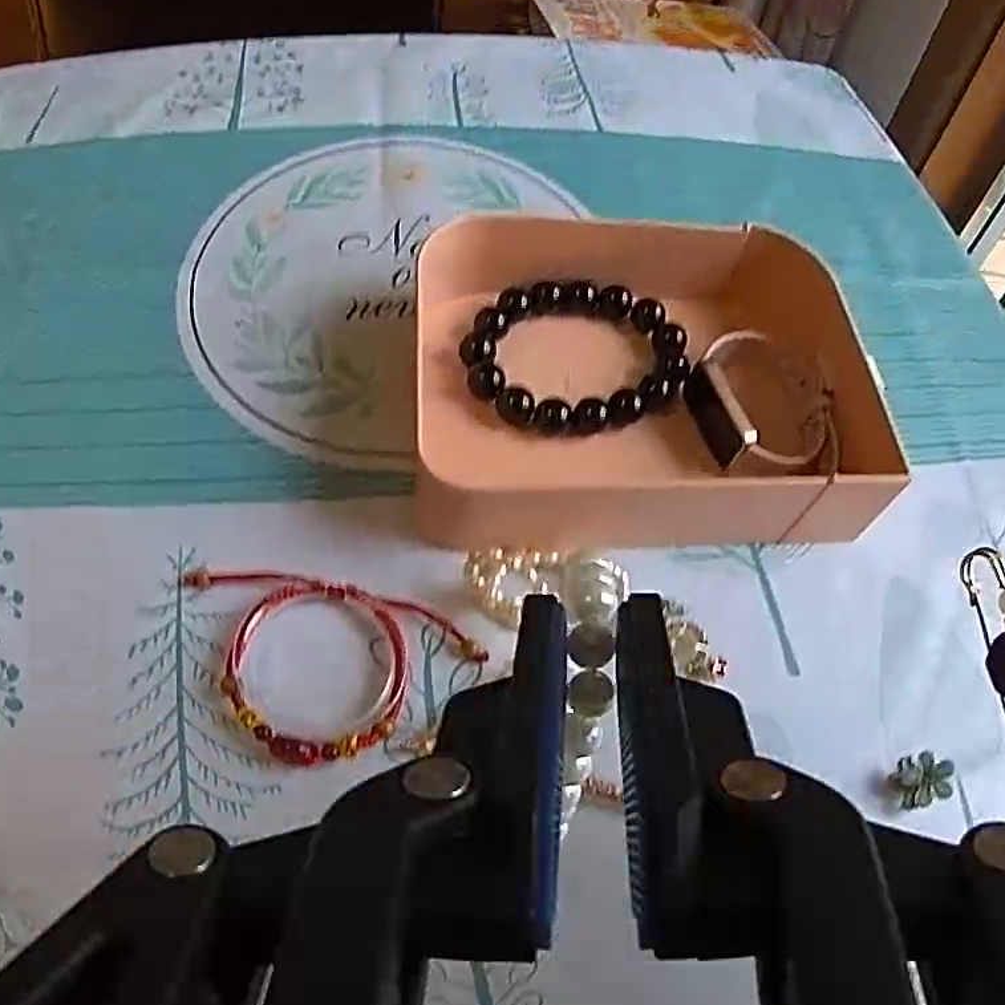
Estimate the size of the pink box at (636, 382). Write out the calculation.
Real size ≈ 18.6 cm
Endpoints: (417, 381), (879, 385)
Size in pixels = √((879 - 417)² + (385 - 381)²) = 462 px
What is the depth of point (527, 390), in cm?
31.6
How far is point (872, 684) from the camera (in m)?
0.28
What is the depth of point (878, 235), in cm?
44.6
